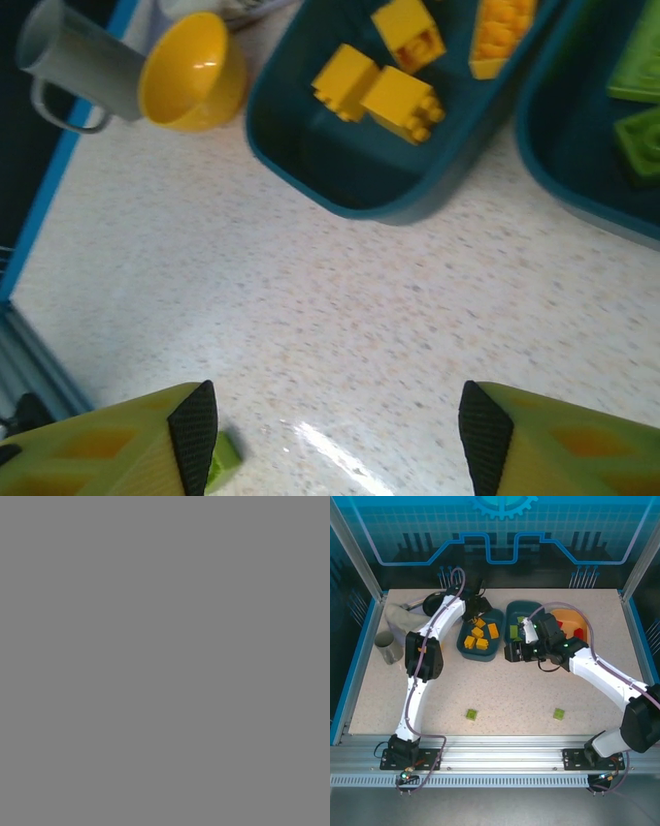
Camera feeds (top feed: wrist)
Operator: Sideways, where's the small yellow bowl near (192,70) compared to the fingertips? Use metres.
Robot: 0.142 left
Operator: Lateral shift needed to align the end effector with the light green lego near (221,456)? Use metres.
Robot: 0.084 left
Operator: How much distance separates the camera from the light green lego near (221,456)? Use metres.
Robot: 0.301
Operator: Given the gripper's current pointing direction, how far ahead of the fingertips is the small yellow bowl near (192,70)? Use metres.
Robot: 0.374
